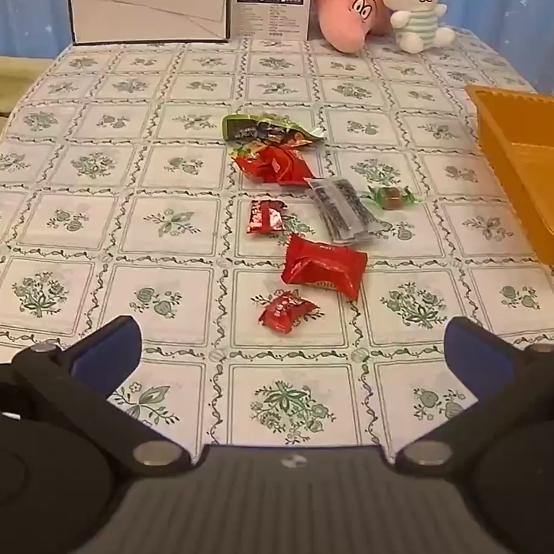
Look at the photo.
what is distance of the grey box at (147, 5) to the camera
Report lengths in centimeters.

approx. 67.7 centimeters

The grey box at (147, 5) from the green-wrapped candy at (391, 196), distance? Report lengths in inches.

approx. 20.3 inches

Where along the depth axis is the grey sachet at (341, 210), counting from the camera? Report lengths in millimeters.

approx. 406 millimeters

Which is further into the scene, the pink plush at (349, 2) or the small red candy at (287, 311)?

the pink plush

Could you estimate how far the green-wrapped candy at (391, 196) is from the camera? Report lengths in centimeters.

approx. 44.2 centimeters

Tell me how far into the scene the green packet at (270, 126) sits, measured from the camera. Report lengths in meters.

approx. 0.492 meters

